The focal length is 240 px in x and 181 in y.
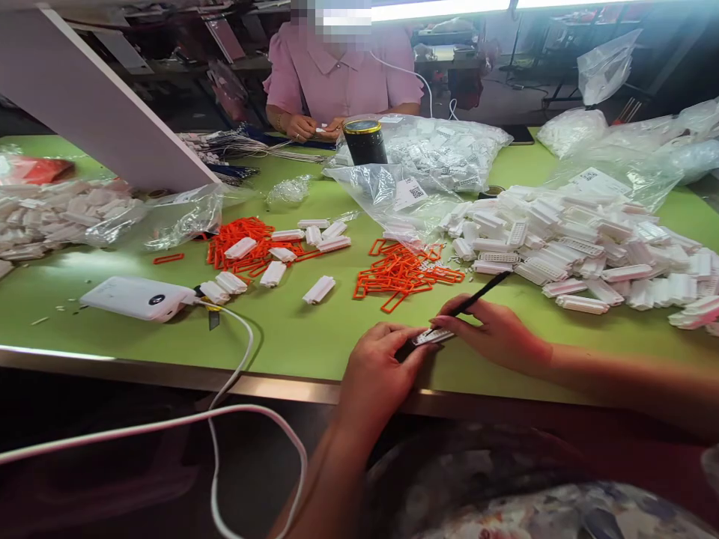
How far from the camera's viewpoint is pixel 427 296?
0.341m

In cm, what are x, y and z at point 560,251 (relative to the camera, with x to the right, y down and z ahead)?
(28.6, -3.4, 29.7)

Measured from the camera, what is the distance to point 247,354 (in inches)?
13.43

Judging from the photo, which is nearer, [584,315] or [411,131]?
[584,315]

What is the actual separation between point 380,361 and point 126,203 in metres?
0.741

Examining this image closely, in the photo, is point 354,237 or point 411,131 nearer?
point 354,237

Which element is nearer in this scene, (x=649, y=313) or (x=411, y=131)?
(x=649, y=313)

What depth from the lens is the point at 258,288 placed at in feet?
1.389

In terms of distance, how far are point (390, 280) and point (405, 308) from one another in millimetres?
60

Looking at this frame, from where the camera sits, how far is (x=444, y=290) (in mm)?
338

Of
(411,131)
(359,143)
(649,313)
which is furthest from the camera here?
(411,131)

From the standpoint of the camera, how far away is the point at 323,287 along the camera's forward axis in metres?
0.367

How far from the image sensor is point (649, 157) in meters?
0.372

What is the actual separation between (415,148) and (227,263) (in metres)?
0.454

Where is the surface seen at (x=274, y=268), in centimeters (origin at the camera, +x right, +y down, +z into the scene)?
(-12.8, -0.3, 42.3)

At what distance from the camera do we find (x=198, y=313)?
0.421 meters

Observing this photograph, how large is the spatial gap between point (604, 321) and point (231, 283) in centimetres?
52.4

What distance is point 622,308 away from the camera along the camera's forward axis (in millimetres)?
257

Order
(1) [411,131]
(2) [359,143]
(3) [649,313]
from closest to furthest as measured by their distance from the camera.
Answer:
(3) [649,313]
(2) [359,143]
(1) [411,131]

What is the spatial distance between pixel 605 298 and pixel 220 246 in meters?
0.615

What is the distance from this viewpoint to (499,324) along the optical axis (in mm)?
214

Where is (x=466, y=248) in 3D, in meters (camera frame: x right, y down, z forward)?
(0.166, -0.044, 0.355)

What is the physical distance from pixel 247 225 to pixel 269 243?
3.36 inches
